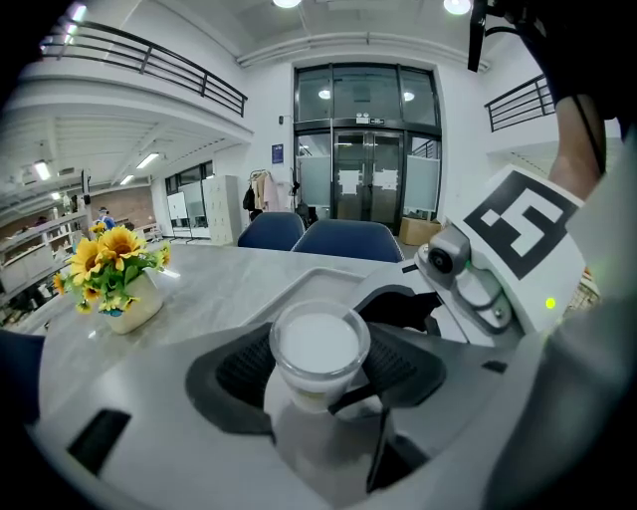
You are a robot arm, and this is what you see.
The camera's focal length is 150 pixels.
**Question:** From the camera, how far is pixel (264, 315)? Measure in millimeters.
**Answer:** 197 millimeters

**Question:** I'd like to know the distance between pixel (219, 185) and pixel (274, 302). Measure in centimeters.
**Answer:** 419.9 centimeters

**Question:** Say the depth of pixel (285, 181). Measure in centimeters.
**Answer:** 320.2 centimeters

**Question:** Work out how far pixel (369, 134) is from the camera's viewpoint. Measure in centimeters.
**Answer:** 284.3 centimeters

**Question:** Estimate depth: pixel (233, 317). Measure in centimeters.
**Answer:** 21.8 centimeters

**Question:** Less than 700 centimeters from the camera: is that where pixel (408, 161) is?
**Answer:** Yes

